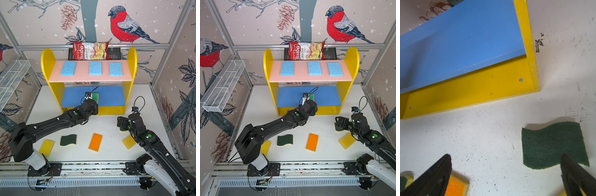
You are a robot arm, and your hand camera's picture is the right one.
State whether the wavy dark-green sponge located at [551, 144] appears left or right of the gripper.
right

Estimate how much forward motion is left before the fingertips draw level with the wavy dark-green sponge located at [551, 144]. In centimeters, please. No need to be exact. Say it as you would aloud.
eight centimetres

